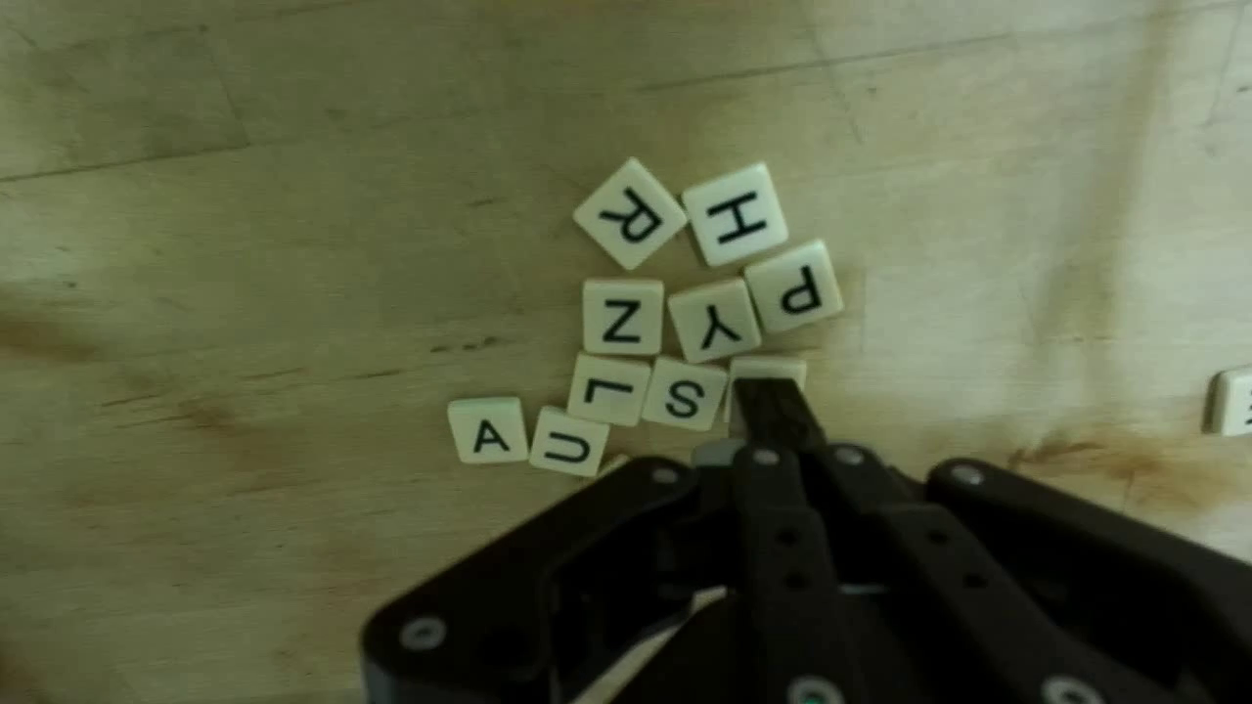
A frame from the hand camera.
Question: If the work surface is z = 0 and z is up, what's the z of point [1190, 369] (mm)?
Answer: 0 mm

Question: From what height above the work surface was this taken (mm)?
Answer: 152 mm

